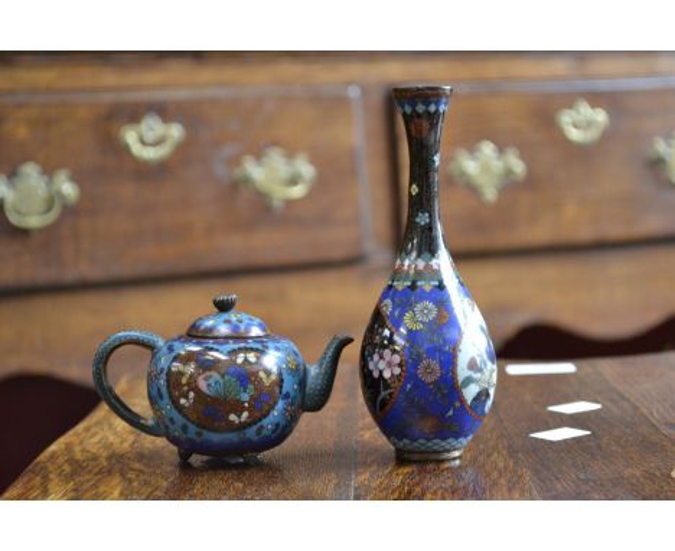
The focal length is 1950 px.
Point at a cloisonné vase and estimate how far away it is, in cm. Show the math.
Pixel: (426, 318)
Opposite edges: (420, 87), (429, 459)
Apparent size = √((429 - 420)² + (459 - 87)²) = 372 px
Actual size ≈ 17.9 cm
Distance from the camera = focal length × actual size / apparent size = 1950 × 17.9 / 372 = 93.8 cm
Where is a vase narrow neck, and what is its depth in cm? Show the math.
Pixel: (423, 166)
Opposite edges: (423, 88), (423, 256)
Apparent size = 256 - 88 = 168 px
Actual size ≈ 8.1 cm
Distance from the camera = focal length × actual size / apparent size = 1950 × 8.1 / 168 = 94.0 cm
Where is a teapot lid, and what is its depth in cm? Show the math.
Pixel: (227, 322)
Opposite edges: (193, 322), (266, 326)
Apparent size = √((266 - 193)² + (326 - 322)²) = 73 px
Actual size ≈ 3.5 cm
Distance from the camera = focal length × actual size / apparent size = 1950 × 3.5 / 73 = 93.5 cm
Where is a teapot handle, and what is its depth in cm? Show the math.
Pixel: (108, 388)
Opposite edges: (118, 333), (131, 426)
Apparent size = √((131 - 118)² + (426 - 333)²) = 94 px
Actual size ≈ 4.6 cm
Distance from the camera = focal length × actual size / apparent size = 1950 × 4.6 / 94 = 95.4 cm
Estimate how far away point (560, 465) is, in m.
0.94
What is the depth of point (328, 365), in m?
0.97
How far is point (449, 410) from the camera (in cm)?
92.7
